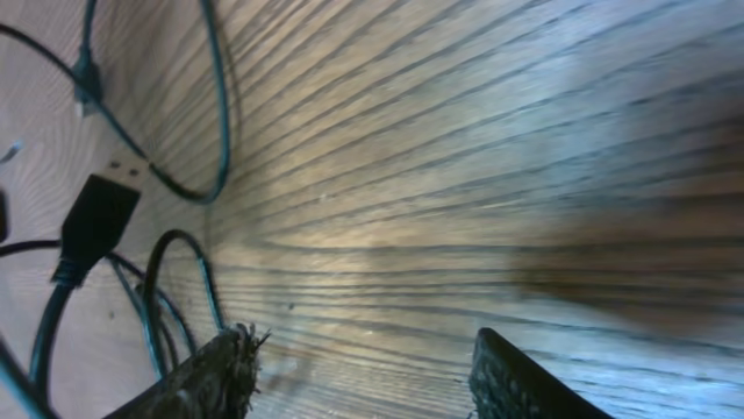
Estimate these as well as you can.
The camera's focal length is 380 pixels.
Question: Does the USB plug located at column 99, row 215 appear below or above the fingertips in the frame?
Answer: above

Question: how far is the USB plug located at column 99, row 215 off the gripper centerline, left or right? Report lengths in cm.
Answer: left: 8.5 cm

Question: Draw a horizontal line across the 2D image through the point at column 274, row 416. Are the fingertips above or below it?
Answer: above

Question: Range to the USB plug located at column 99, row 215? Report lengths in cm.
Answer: 11.8 cm

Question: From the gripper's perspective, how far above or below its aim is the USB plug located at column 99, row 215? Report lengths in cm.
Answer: up: 2.0 cm

